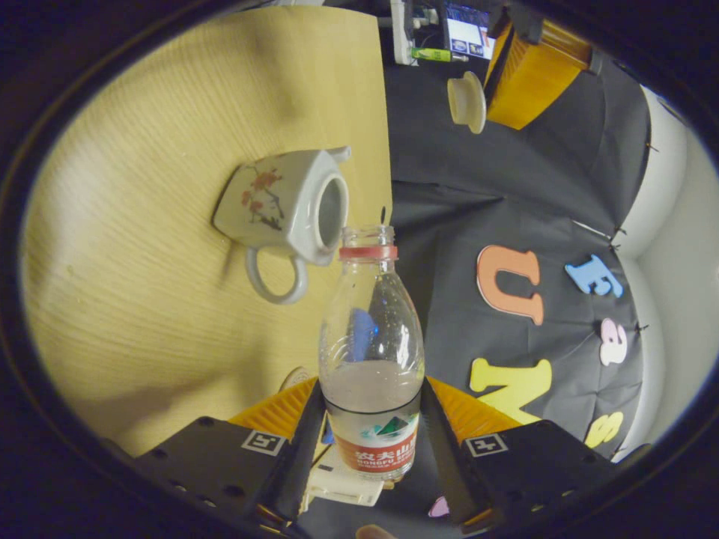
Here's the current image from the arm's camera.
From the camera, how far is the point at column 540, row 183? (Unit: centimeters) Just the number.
68.1
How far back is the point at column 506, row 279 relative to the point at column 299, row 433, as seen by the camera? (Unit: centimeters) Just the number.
58.2
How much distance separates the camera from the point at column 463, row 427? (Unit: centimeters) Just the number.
7.6
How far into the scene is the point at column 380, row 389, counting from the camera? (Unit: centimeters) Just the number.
10.5
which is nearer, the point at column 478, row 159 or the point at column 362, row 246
point at column 362, row 246
